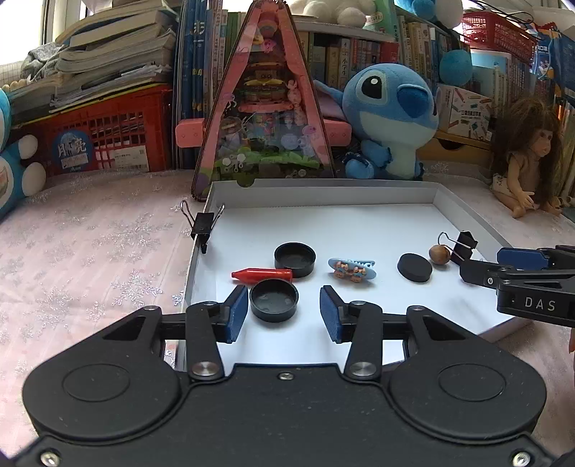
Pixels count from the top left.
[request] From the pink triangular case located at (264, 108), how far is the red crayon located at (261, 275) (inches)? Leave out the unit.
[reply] 7.8
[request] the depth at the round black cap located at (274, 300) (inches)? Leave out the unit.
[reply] 7.3
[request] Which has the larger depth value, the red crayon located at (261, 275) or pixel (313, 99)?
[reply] pixel (313, 99)
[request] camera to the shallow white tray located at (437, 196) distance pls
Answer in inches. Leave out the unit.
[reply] 13.0
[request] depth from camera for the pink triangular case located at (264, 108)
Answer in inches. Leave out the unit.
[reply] 11.5
